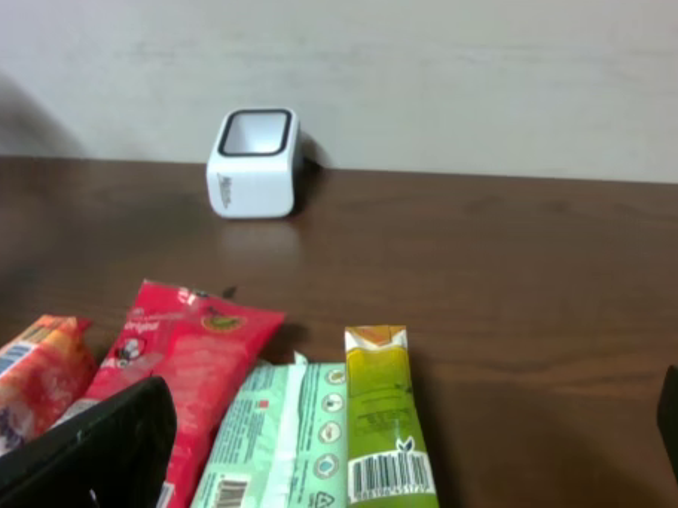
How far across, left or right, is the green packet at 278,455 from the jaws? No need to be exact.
Left by 7cm
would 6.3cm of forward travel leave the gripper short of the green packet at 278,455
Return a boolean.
True
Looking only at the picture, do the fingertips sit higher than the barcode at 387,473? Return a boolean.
True
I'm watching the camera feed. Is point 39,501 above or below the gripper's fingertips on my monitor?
Below
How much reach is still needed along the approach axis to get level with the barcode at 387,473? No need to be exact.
7cm
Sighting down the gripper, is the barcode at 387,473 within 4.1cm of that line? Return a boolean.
False
